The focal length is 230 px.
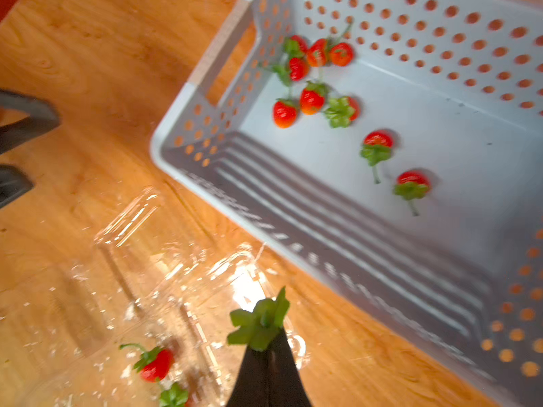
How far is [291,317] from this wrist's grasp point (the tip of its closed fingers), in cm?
13.5

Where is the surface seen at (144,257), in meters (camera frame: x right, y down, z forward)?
(-0.142, 0.057, 0.255)

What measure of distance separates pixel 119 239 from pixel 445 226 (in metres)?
0.339

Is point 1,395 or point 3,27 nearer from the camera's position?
point 1,395

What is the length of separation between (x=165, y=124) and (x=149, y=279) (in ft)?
0.525

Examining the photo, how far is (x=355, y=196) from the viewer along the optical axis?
0.743 ft

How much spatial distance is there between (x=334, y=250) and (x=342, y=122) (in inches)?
4.58

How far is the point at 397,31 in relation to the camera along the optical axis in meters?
0.199

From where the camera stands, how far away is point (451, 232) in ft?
0.676

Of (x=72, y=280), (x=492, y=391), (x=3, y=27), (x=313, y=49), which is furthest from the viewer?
(x=3, y=27)

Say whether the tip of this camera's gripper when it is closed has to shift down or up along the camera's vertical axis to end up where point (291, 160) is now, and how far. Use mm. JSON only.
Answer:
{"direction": "up", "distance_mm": 92}

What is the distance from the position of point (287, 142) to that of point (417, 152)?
0.419 ft

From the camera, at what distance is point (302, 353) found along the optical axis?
0.212 meters

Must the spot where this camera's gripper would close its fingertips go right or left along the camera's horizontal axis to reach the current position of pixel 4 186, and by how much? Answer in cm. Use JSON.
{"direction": "left", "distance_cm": 14.8}

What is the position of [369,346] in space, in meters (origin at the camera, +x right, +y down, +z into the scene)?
(0.086, 0.117, 0.205)

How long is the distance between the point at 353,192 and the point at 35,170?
40.9 cm

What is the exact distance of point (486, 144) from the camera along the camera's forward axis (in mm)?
213

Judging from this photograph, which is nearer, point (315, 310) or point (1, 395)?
point (315, 310)

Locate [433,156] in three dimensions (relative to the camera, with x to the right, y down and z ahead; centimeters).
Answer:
(15.6, -4.3, 22.0)

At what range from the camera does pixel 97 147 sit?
11.55 inches

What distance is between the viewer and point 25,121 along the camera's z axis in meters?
0.136

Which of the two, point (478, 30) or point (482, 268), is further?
point (482, 268)

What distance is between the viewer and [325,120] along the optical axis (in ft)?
0.803

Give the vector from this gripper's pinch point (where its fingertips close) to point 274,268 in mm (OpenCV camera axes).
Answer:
(4, 11, 134)

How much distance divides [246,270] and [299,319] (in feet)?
0.219

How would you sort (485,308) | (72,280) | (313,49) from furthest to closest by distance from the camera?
1. (72,280)
2. (313,49)
3. (485,308)

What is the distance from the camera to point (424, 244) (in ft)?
0.684
